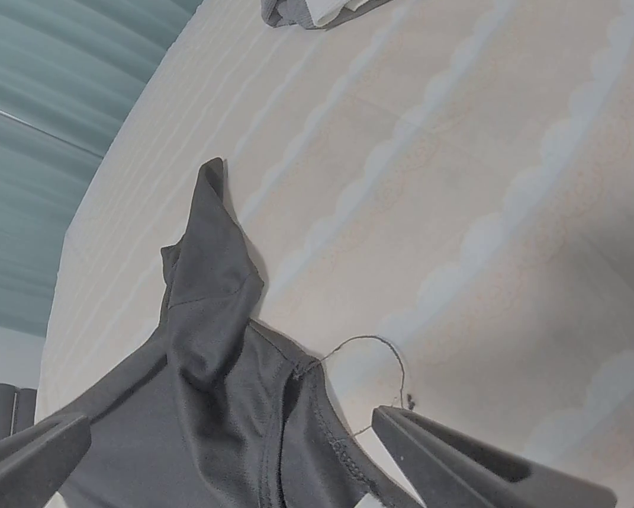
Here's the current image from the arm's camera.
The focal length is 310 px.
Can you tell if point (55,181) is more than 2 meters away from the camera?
no
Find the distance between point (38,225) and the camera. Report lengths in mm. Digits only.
1208
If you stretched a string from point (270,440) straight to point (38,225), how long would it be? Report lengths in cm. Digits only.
182.8
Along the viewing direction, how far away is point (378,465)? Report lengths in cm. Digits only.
12.4
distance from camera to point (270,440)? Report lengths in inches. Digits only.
6.1
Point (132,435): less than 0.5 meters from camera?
yes
